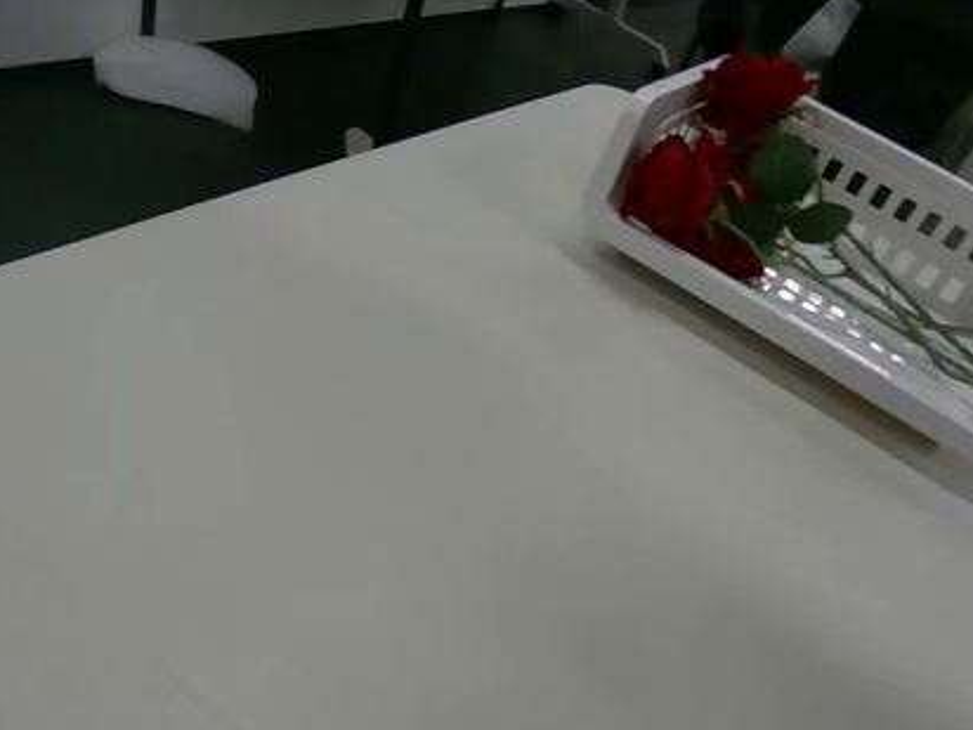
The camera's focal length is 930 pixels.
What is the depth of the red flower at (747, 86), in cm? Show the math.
True span ≈ 6.2 cm
Opposite edges: (725, 57), (775, 121)
Apparent span = √((775 - 725)² + (121 - 57)²) = 81 px
Depth = focal length · true span / apparent span = 930 · 6.2 / 81 = 71.2 cm
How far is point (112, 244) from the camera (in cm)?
56.5
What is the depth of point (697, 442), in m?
0.600
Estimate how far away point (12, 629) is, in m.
0.367
